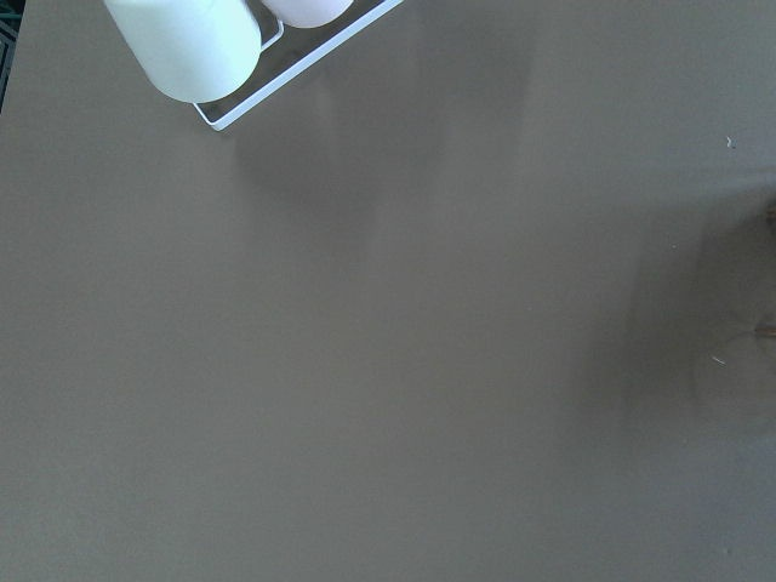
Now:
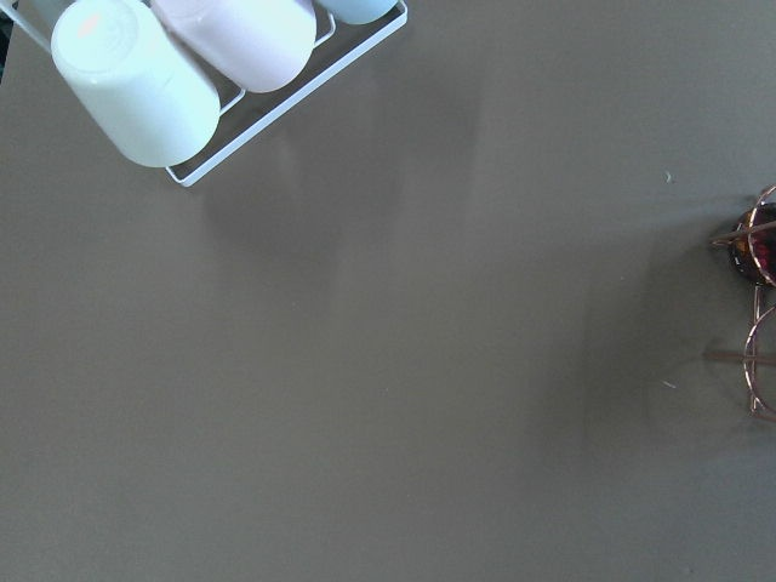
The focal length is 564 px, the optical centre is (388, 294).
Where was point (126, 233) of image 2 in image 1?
[154, 177]
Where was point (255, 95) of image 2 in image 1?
[295, 32]
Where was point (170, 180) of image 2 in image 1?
[201, 121]
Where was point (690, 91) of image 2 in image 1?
[758, 49]
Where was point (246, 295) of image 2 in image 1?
[277, 247]
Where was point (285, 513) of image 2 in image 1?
[310, 474]
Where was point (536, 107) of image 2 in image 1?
[592, 60]
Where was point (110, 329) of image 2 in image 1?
[135, 277]
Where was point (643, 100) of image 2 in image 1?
[707, 56]
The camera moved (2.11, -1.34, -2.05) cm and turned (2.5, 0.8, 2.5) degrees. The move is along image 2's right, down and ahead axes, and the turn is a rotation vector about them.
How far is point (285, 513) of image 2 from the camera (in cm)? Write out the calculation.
Same point in image 1: (310, 474)
Lens distortion: small
With the camera's turn undone = (310, 474) rotated by (-2.5, -0.8, -2.5) degrees = (309, 505)
Shift in x = 309 − 285 = 24 px
Pixels from centre = 309 − 388 = -79 px
Depth = (focal length × move right − pixels from centre × move ahead) / shift = (564 × 2.11 − (-79) × (-2.05)) / 24 = (1190.04 − 161.95) / 24 = 1028.09 / 24 = 42.8 cm
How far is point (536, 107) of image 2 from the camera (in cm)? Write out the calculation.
Same point in image 1: (592, 60)
Lens distortion: small
With the camera's turn undone = (592, 60) rotated by (-2.5, -0.8, -2.5) degrees = (570, 81)
Shift in x = 570 − 536 = 34 px
Pixels from centre = 570 − 388 = 182 px
Depth = (focal length × move right − pixels from centre × move ahead) / shift = (564 × 2.11 − 182 × (-2.05)) / 34 = (1190.04 − (-373.1)) / 34 = 1563.14 / 34 = 46.0 cm
